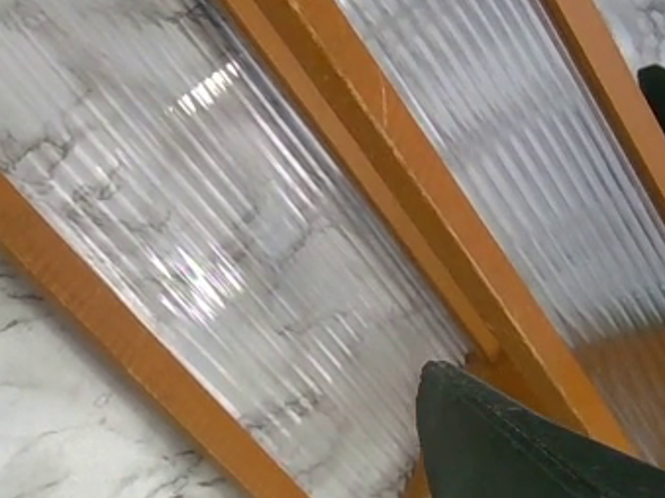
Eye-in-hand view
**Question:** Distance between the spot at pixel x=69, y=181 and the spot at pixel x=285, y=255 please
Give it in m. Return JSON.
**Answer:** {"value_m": 0.122}

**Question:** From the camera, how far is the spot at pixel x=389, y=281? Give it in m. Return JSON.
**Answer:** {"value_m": 0.447}

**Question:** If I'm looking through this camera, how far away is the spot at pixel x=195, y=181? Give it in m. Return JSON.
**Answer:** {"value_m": 0.362}

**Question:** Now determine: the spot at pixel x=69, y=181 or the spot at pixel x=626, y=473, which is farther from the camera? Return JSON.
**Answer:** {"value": "spot at pixel x=69, y=181"}

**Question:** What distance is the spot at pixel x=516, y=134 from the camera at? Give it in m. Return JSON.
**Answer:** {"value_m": 0.294}

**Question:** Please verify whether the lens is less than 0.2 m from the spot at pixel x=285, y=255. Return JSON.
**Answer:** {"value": false}

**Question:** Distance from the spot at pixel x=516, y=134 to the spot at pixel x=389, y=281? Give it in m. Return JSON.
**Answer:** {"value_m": 0.168}

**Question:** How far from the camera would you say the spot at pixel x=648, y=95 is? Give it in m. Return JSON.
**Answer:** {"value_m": 0.547}

